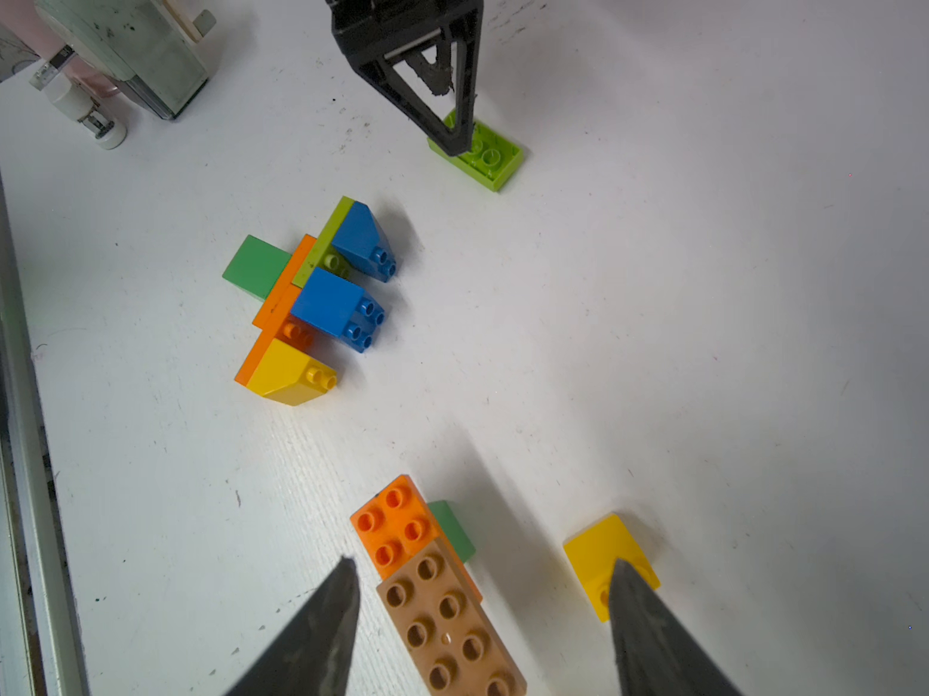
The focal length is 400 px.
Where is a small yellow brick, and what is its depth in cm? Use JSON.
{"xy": [600, 548], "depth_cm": 19.6}
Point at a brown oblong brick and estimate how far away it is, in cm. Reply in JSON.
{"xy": [448, 631], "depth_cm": 16.2}
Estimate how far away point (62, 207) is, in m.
0.349
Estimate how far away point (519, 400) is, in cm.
24.1
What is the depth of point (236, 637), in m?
0.229
